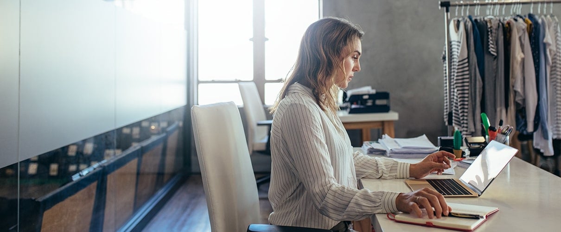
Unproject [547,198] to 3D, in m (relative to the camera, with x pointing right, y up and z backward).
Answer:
(0.71, -0.22, -1.26)

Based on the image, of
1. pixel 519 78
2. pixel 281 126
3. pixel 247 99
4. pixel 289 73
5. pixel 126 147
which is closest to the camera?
pixel 281 126

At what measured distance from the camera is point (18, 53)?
1.52 m

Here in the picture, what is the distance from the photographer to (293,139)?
1.21 m

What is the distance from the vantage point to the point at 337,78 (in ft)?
4.64

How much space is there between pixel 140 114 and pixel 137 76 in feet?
0.83

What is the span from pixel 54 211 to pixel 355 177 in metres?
1.16

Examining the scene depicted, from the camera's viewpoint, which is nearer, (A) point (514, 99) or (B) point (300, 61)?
(B) point (300, 61)

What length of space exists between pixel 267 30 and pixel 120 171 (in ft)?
8.91

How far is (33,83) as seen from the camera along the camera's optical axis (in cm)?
162

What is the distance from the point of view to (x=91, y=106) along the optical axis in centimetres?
211

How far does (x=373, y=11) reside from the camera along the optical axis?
4.68 metres

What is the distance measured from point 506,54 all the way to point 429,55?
1330 millimetres

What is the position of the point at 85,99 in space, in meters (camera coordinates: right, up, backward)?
(-0.84, 0.07, -2.05)

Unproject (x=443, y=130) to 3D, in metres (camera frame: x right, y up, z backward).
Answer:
(1.63, -0.15, -4.77)

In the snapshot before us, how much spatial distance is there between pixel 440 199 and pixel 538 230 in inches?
8.1

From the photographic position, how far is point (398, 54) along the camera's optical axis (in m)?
4.71

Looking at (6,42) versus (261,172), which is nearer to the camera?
(6,42)

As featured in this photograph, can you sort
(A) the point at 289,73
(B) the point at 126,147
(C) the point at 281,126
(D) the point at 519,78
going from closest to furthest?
1. (C) the point at 281,126
2. (A) the point at 289,73
3. (B) the point at 126,147
4. (D) the point at 519,78

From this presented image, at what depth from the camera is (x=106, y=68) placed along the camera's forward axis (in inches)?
90.2

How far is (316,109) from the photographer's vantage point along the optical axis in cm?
130

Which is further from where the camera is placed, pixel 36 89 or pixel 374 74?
pixel 374 74

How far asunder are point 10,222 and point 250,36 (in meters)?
3.69
